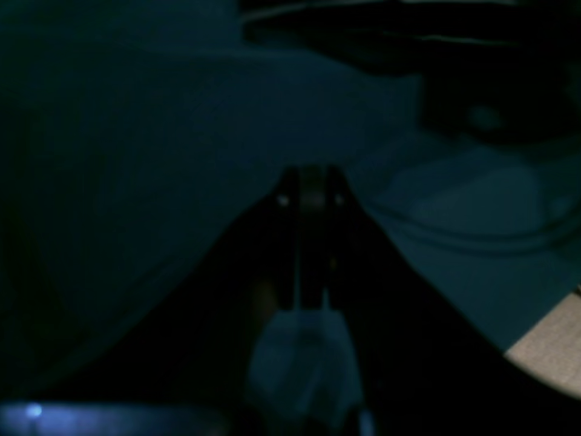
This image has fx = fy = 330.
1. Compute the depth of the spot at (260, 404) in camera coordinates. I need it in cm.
20.9 cm, roughly.
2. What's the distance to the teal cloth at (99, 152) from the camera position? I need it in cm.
I'd estimate 23.6 cm.
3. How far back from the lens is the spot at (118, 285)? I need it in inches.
Close to 8.7 in.
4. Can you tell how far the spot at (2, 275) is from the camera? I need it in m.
Roughly 0.222 m from the viewpoint.
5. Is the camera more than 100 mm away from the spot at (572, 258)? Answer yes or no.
yes
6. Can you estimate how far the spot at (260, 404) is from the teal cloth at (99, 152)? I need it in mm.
About 201 mm, straight-line.
